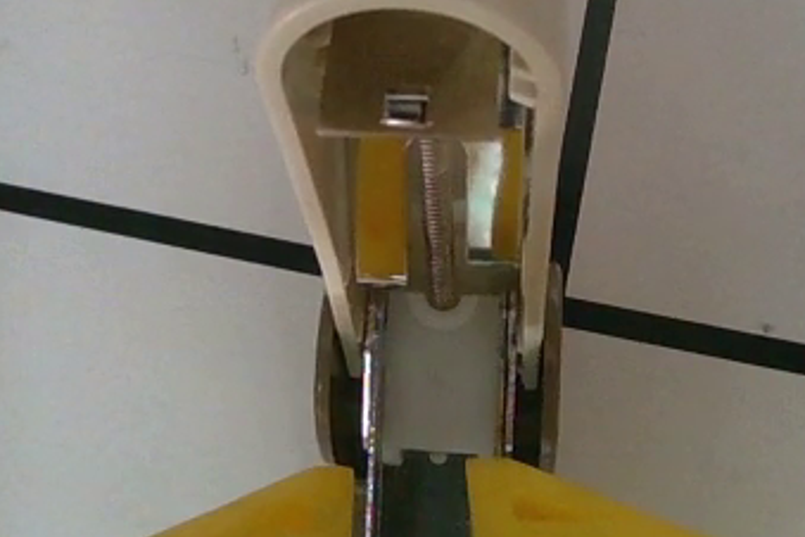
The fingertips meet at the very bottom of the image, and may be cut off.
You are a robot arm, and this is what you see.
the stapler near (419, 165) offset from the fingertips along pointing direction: 1 cm.
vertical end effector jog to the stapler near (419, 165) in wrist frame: Up: 3 cm.
